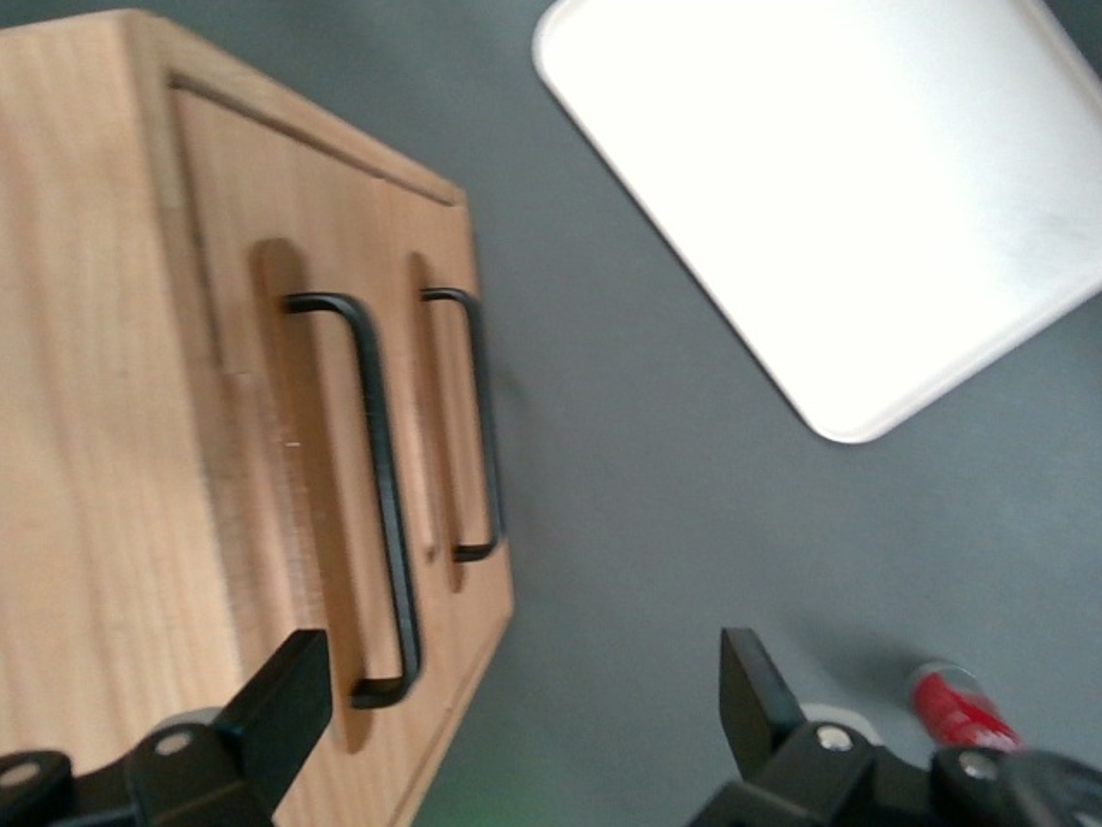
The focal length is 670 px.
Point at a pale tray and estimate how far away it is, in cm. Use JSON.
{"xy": [829, 171], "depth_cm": 46.3}
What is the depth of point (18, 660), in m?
0.228
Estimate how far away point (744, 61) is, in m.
0.460
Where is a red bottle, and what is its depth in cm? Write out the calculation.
Pixel: (956, 707)
Edges: (930, 735), (986, 694)
Apparent size = √((986 − 930)² + (735 − 694)²) = 69 px
Physical size ≈ 5.2 cm
Depth = focal length × physical size ÷ apparent size = 670 × 5.2 ÷ 69 = 50.5 cm
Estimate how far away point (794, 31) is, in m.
0.451
